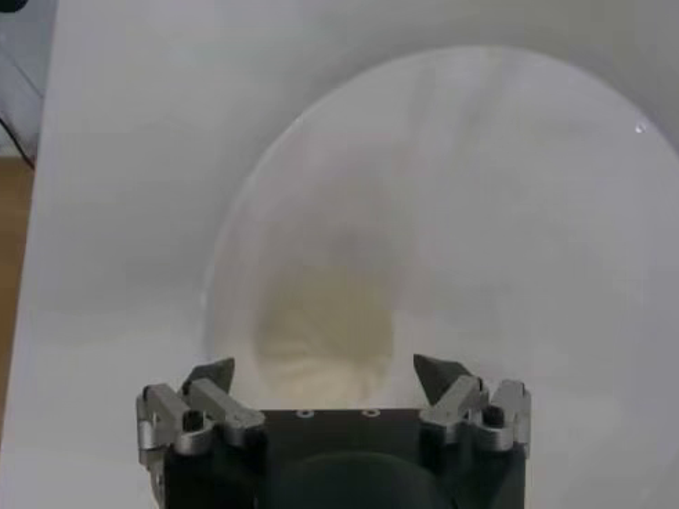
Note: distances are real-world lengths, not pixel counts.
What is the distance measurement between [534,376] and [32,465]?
0.31m

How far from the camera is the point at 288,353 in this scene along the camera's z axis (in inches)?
10.31

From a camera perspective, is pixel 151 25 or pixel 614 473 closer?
pixel 151 25

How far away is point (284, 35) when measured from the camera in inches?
9.96

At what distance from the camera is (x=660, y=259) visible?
0.974 ft

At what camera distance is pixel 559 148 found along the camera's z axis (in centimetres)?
28.0

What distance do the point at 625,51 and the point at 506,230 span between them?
13.5cm

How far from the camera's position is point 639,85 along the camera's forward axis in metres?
0.30

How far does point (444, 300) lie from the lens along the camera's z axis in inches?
11.15

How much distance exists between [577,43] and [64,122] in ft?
0.99

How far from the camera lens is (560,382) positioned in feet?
1.00

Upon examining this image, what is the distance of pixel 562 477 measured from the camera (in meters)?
0.31

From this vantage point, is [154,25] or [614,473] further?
[614,473]

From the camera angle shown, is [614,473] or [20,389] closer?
[20,389]

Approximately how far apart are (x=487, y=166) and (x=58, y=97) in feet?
0.80

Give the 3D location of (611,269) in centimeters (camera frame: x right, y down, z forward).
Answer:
(17.3, 0.9, 30.1)

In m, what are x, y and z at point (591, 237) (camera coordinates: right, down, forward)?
(0.157, -0.011, 0.296)
